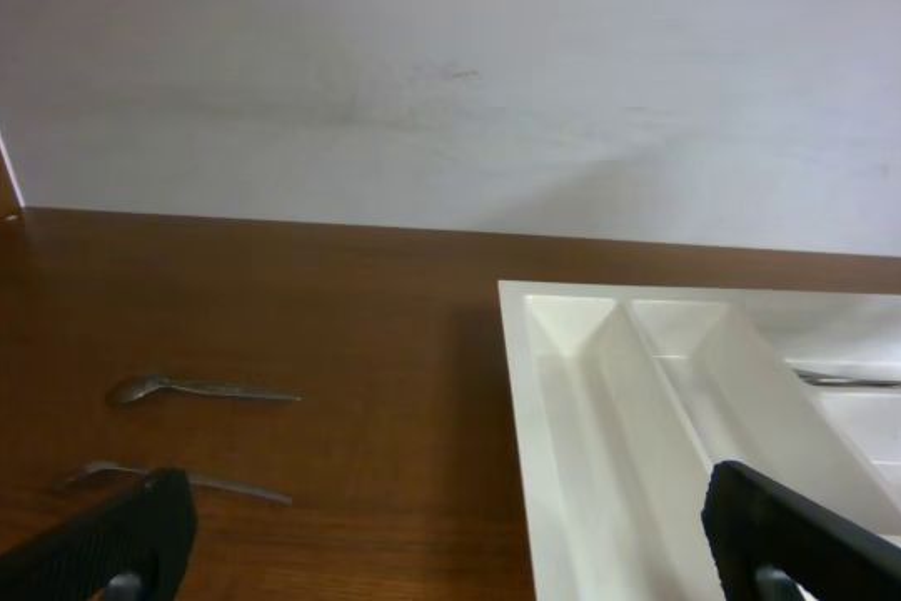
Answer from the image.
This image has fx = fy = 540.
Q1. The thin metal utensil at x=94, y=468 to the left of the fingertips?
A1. yes

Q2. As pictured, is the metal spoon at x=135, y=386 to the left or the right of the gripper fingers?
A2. left

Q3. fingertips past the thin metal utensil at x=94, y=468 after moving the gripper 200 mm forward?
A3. yes

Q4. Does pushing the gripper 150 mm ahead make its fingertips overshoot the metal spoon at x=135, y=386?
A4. no

